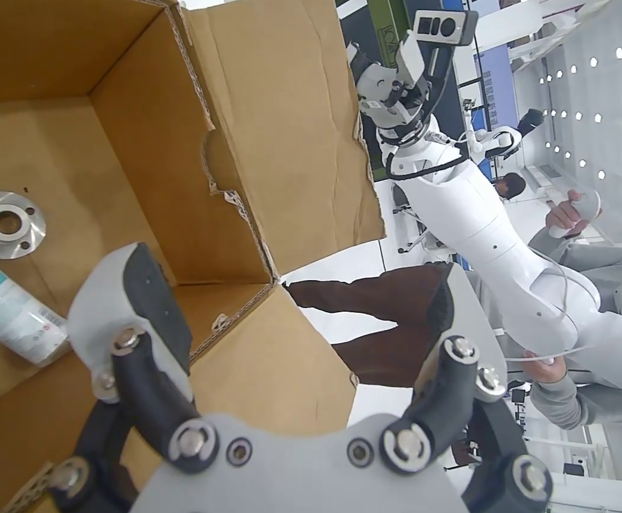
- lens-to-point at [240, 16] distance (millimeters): 216
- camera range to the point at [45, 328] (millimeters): 206
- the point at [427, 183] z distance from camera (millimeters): 430
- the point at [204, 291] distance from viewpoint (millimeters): 291
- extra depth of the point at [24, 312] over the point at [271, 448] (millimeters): 139
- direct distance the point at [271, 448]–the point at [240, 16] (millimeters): 285
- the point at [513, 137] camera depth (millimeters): 2535
